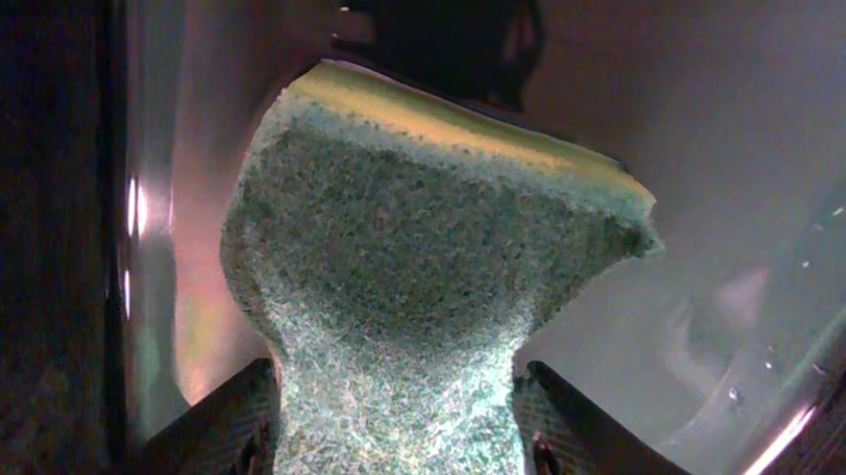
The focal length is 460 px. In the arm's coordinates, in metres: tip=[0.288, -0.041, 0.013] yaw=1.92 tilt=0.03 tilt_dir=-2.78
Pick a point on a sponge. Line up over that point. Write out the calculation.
Sponge: at (427, 221)
Spot straight below the gripper: (393, 383)
Offset right in the image ≈ 0.006 m
Offset up in the image ≈ 0.039 m
Image right, in the arm's axes = (cos(yaw), sin(yaw)) = (cos(1.92), sin(1.92)) = (-0.342, 0.940)
Image up, in the arm's axes = (-sin(yaw), cos(yaw)) = (-0.940, -0.342)
Move = offset right × image right + offset up × image up = 0.006 × (-0.342, 0.940) + 0.039 × (-0.940, -0.342) = (-0.039, -0.008) m
Target = tip + move = (0.288, -0.041) + (-0.039, -0.008) = (0.249, -0.049) m
Distance to move = √((-0.039)² + (-0.008)²) = 0.040 m
Lined up before moving (within 0.02 m)? 0.040 ≥ 0.02, so no
